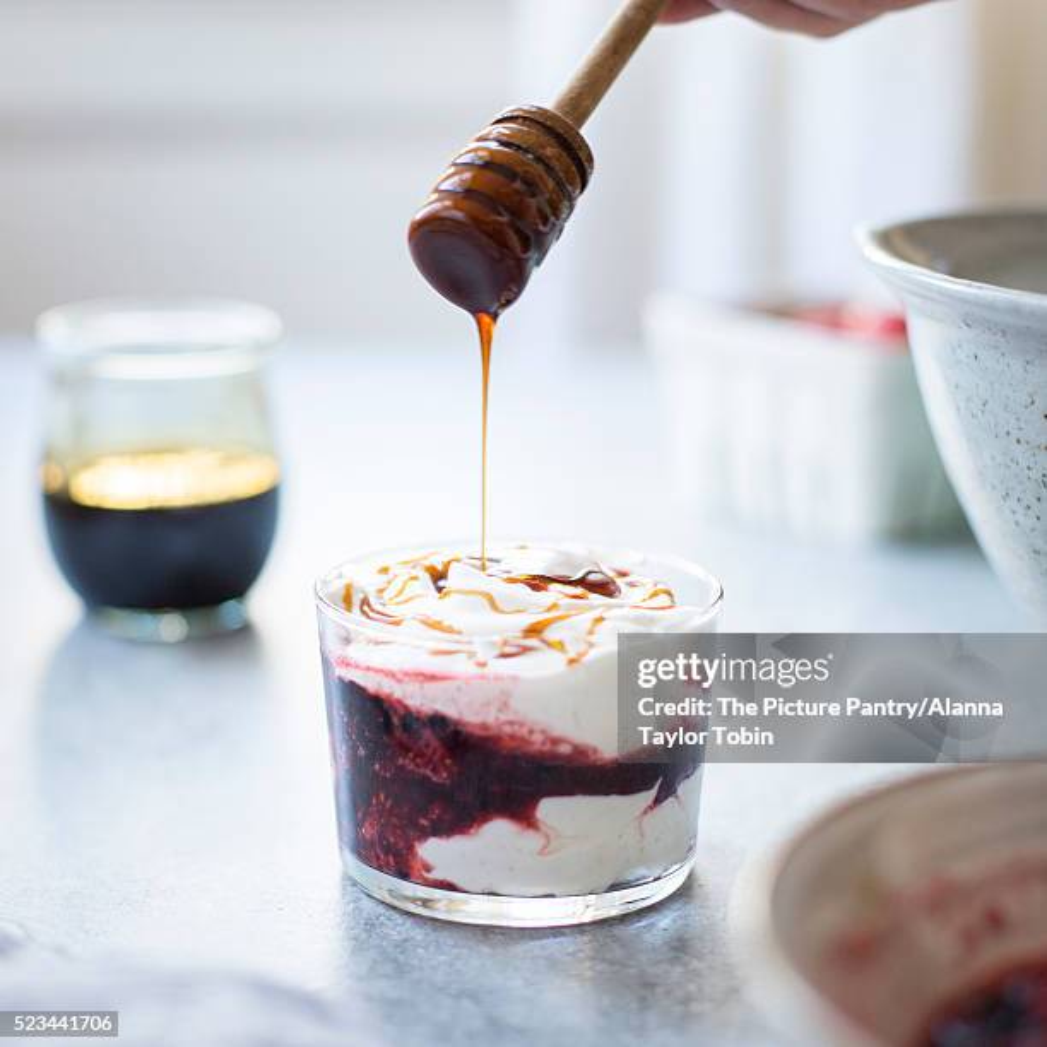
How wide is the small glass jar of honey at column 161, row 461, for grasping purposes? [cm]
Around 6.2 cm.

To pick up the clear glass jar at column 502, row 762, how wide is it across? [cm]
Around 8.3 cm.

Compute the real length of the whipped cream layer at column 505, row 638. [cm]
Around 7.8 cm.

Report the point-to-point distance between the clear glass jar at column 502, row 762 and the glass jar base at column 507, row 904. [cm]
Around 3.0 cm.

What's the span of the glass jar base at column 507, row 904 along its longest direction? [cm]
Around 6.6 cm.

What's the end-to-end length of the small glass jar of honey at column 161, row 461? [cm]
Around 9.0 cm.

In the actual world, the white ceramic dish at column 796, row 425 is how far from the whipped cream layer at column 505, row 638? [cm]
Around 27.8 cm.

